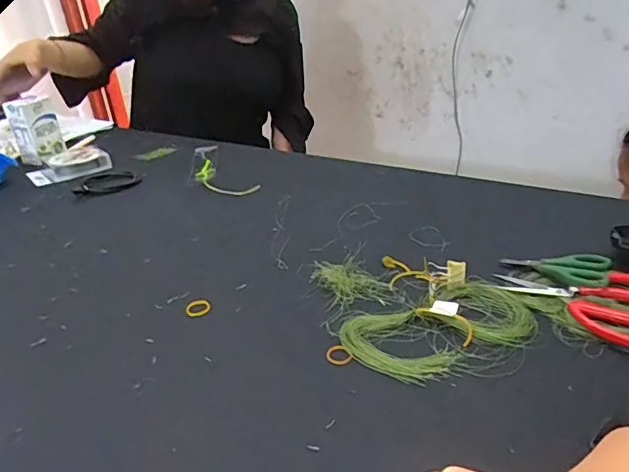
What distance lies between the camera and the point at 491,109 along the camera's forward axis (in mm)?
1189

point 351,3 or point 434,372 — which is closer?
point 434,372

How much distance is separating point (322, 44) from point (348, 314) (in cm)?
122.6

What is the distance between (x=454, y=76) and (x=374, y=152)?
35.9cm

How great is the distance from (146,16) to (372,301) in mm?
1016

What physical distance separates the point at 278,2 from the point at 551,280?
0.949 m

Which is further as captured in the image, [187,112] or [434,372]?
[187,112]

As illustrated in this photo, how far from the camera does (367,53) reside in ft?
4.592

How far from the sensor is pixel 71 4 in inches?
88.61

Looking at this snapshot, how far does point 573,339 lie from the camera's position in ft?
1.207

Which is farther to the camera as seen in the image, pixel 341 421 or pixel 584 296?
pixel 584 296

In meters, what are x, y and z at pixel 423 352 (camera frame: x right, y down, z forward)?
(0.084, 0.090, 0.375)

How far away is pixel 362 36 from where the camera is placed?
1.392 m

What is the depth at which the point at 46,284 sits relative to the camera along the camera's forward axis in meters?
0.518

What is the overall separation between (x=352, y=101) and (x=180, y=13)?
557 mm

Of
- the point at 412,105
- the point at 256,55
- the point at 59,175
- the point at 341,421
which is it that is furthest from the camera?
the point at 412,105

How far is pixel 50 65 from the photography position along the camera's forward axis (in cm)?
111.0

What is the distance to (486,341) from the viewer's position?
37.3 cm

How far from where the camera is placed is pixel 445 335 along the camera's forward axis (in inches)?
15.28

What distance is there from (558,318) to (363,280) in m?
0.169

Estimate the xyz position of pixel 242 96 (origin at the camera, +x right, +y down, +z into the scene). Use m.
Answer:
(-0.177, -0.345, 1.234)

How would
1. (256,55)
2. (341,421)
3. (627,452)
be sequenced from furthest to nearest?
(256,55) > (341,421) > (627,452)

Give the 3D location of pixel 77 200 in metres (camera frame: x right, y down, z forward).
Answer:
(-0.329, -0.049, 0.706)
